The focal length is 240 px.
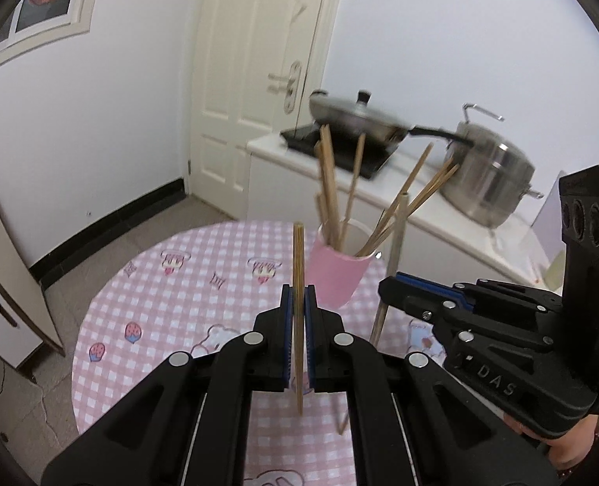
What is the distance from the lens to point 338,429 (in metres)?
0.213

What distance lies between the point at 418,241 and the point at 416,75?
0.640m

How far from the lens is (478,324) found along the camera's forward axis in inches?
3.25

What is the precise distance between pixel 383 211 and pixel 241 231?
30.4 cm

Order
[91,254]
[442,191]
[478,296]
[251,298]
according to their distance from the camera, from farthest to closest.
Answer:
[91,254]
[442,191]
[251,298]
[478,296]

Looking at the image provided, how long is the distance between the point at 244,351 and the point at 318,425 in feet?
0.740

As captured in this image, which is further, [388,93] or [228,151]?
[228,151]

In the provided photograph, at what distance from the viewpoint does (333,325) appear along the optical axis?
0.091 metres

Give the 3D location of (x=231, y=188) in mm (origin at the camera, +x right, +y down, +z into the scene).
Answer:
(-424, -339, 1443)

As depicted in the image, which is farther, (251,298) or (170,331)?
(251,298)

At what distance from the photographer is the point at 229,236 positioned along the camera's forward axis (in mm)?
422

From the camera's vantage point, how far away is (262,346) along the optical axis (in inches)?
3.04

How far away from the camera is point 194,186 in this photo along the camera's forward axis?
1.637m

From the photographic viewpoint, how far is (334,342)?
78mm

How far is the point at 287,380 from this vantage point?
0.069 m

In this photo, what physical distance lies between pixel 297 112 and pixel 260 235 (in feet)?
2.537

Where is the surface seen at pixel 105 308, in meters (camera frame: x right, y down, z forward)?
(-0.280, 0.098, 0.257)

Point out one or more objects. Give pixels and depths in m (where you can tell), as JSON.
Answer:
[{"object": "pink cup", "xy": [338, 273], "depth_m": 0.294}, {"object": "pan", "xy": [356, 116], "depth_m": 0.524}, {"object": "white counter", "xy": [434, 222], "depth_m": 0.472}, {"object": "wooden chopstick", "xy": [298, 304]}]
